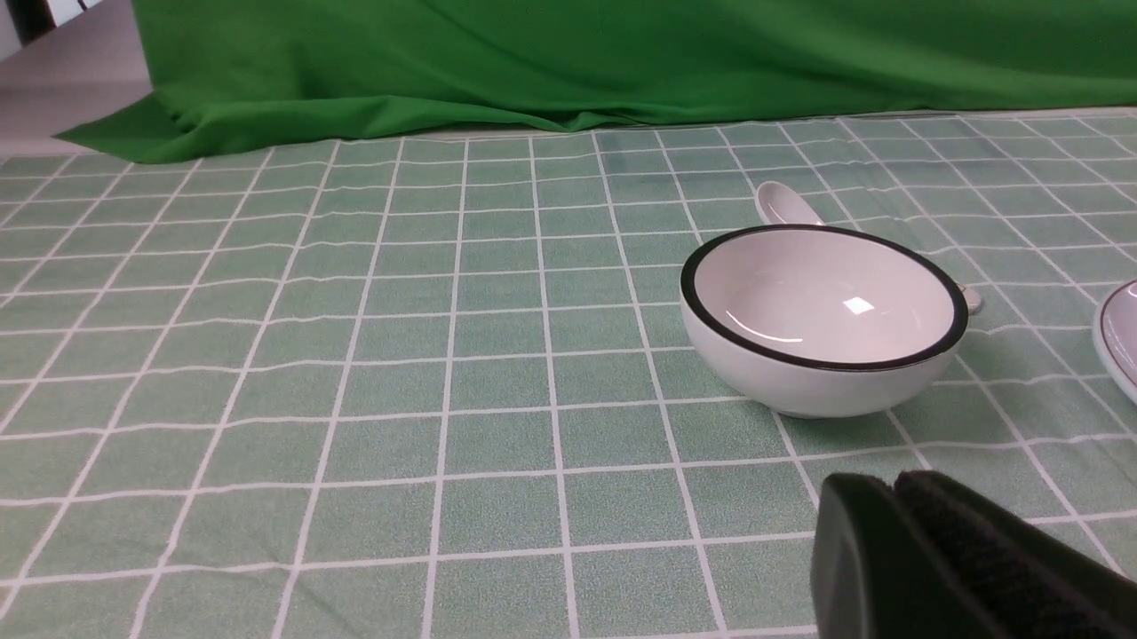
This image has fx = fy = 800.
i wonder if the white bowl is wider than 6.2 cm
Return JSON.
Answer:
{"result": true}
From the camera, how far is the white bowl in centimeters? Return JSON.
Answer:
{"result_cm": 36.3}
